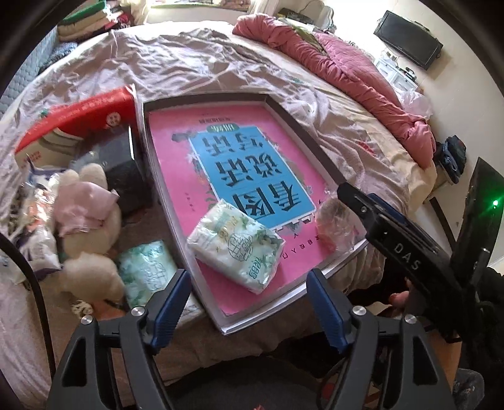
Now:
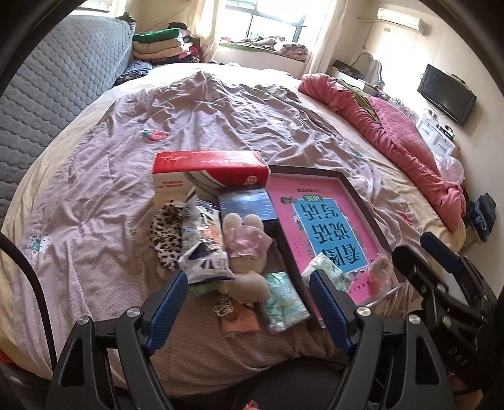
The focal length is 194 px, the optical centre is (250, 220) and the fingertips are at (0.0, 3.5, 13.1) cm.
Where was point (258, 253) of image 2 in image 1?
[93, 222]
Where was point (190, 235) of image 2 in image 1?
[20, 219]
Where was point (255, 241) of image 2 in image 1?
[85, 204]
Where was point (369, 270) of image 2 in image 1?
[317, 218]
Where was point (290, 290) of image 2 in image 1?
[163, 273]
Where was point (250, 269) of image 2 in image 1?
[82, 249]
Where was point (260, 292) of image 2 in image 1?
[100, 285]
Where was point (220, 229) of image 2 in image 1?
[54, 199]
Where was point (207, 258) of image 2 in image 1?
[26, 246]
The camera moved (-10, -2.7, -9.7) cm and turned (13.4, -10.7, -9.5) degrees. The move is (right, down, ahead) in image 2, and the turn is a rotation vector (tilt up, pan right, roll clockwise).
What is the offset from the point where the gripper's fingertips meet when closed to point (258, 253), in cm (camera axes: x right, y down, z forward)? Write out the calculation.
In image 1: (93, 222)
Lens distortion: too large to triangulate
Estimated depth ≈ 21.8 cm
Right of the camera = (x - centre x) · depth / focal length = (258 - 250) · 21.8 / 194 = 0.9 cm
Down from the camera = (y - centre y) · depth / focal length = (253 - 220) · 21.8 / 194 = 3.7 cm
Offset = (right, down, depth) - fingertips = (0.9, 3.7, 21.8) - (0.0, 3.5, 13.1) = (0.9, 0.2, 8.7) cm
Between the fingers? no
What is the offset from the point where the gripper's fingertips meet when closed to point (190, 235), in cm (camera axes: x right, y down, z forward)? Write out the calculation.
In image 1: (20, 219)
Lens distortion: too large to triangulate
Estimated depth ≈ 19.4 cm
Right of the camera ≈ -6.2 cm
Down from the camera ≈ 1.6 cm
Offset = (right, down, depth) - fingertips = (-6.2, 1.6, 19.4) - (0.0, 3.5, 13.1) = (-6.2, -1.9, 6.3) cm
Between the fingers? no
